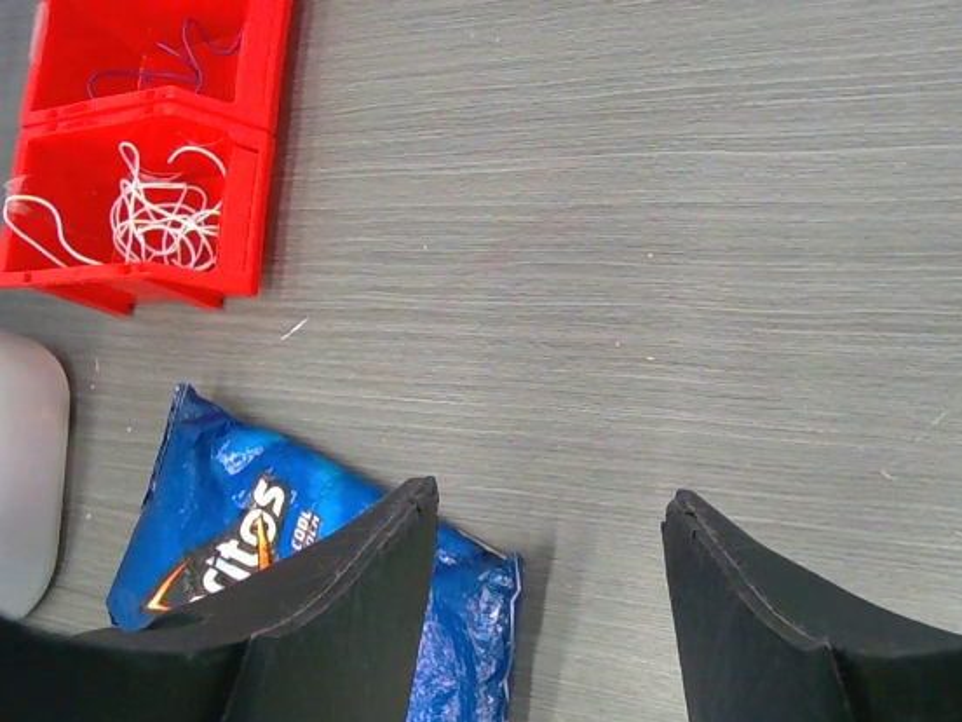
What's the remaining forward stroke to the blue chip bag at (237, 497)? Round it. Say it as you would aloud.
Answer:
sixteen centimetres
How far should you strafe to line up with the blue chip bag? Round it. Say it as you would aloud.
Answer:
left: twenty-one centimetres
